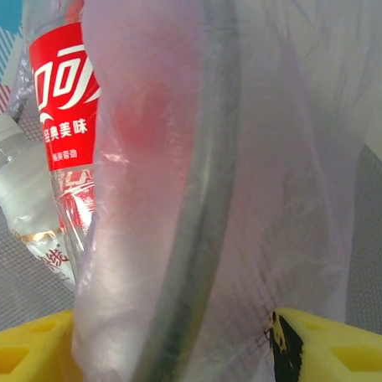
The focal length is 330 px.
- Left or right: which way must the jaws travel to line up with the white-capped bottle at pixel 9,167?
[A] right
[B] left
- B
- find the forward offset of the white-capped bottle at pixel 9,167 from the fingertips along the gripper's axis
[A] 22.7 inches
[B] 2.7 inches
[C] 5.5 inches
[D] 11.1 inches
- C
